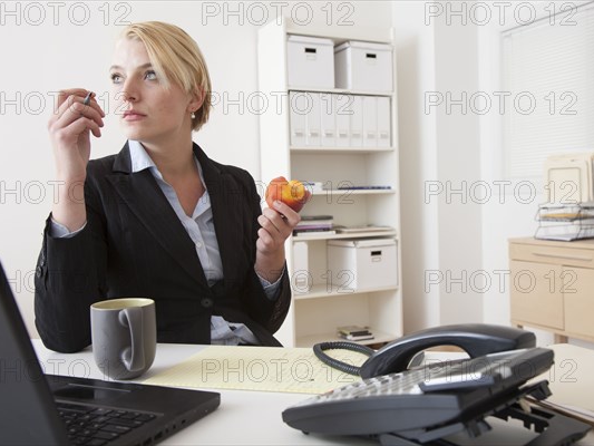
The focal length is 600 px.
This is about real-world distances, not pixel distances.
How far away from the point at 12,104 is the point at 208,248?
2110 mm

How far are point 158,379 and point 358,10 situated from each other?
3.39 m

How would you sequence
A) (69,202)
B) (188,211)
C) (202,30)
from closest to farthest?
(69,202), (188,211), (202,30)

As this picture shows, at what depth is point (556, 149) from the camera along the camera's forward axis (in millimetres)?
3338

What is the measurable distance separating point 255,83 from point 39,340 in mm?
2533

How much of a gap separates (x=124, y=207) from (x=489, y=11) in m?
3.14

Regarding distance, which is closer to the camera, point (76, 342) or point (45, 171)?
point (76, 342)

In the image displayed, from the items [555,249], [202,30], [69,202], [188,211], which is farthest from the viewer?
[202,30]

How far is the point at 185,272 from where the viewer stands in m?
1.31

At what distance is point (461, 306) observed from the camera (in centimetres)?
373

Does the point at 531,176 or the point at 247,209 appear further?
the point at 531,176

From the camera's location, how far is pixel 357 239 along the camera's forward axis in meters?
3.66

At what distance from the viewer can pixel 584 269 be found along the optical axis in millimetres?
2726

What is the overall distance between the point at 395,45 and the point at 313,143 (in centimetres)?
91

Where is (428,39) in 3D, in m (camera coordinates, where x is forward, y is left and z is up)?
(3.63, -0.80, 1.11)

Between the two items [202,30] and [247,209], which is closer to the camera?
[247,209]

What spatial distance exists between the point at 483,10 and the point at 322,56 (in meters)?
1.16

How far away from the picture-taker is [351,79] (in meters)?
3.46

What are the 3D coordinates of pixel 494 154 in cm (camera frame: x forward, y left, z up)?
(370, -123, 43)

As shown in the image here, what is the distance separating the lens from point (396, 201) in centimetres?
362

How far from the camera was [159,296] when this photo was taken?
4.34ft

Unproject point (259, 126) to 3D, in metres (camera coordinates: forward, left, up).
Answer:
(3.57, 0.22, 0.57)

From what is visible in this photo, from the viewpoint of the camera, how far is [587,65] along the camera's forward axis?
3141 millimetres
